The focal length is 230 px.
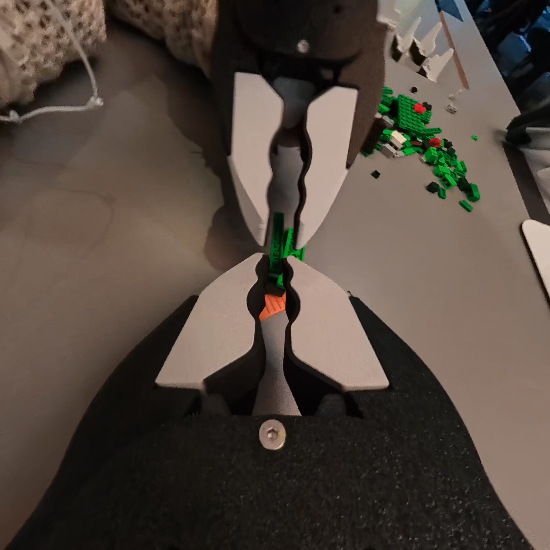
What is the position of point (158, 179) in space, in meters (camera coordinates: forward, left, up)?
(0.182, 0.092, 0.075)

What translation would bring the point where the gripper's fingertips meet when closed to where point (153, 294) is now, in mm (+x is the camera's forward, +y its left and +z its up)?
(4, 78, -22)

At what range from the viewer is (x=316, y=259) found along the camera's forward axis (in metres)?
0.19

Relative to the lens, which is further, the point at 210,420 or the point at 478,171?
the point at 478,171

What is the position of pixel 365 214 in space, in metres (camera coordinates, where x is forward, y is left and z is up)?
(0.231, -0.091, 0.061)

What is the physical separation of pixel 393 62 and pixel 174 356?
0.57 metres

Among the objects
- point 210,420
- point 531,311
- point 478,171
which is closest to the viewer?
point 210,420

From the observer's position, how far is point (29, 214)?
146 mm

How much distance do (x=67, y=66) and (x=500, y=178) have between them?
534 millimetres

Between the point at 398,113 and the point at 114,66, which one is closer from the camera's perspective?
the point at 114,66

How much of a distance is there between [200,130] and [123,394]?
22.8 cm

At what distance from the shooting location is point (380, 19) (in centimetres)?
51.0

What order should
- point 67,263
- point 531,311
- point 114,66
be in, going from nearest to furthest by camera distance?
point 67,263 < point 114,66 < point 531,311

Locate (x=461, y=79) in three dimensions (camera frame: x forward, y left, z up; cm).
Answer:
(55.6, -45.0, 47.1)

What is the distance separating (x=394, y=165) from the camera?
10.99 inches

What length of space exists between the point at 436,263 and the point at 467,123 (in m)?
0.33

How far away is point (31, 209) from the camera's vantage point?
0.15m

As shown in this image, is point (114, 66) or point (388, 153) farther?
point (388, 153)

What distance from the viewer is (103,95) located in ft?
0.66

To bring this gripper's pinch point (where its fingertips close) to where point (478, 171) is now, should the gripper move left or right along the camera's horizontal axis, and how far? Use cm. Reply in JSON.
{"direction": "right", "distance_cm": 29.1}

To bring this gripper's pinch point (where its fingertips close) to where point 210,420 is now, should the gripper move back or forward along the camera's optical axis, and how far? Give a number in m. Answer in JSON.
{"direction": "back", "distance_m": 0.092}

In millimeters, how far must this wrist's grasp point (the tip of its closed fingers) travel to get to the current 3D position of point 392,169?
223

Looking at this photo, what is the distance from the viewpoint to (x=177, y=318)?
83mm

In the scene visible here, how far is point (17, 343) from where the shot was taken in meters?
0.12

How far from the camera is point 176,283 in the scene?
15.4cm

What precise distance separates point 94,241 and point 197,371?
5.38 inches

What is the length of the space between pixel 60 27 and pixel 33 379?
0.22 meters
